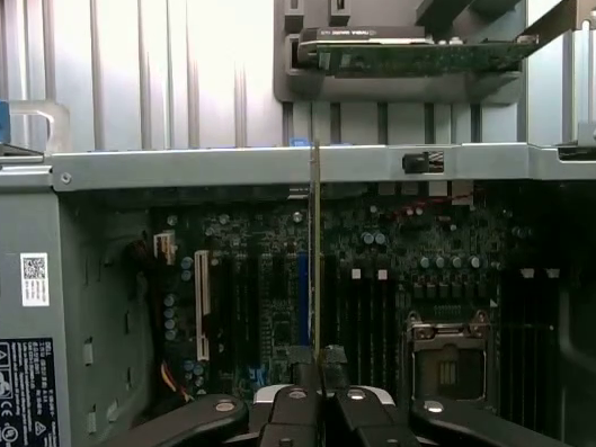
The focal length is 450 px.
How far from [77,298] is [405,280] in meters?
0.243

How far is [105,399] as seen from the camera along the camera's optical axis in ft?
0.844

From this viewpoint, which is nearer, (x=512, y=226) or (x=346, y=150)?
(x=346, y=150)

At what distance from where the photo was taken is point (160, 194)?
24.0 cm

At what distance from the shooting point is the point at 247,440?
0.095m

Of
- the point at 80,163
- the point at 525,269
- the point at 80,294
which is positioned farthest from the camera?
the point at 525,269

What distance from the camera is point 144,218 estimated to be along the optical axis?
0.340 m

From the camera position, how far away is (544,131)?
0.382 meters

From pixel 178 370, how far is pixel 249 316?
2.81 inches

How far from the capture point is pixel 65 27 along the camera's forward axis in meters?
0.363

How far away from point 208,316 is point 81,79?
22.4cm

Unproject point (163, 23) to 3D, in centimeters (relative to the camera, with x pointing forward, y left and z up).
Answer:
(36.7, 11.2, 16.7)

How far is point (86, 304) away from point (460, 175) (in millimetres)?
204

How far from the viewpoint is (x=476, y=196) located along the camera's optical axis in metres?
0.363

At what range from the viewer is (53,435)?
0.212 metres

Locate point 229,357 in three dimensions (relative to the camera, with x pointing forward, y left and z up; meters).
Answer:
(0.358, 0.056, -0.109)

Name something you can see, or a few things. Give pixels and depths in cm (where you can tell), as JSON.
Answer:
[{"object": "ram", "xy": [316, 246]}, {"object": "motherboard", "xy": [267, 291], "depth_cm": 35.9}, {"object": "case wall", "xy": [267, 163], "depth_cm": 20.5}, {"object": "card", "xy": [414, 56], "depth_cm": 30.9}, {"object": "processor socket", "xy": [447, 365], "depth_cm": 36.3}]

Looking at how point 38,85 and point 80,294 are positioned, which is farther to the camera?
point 38,85
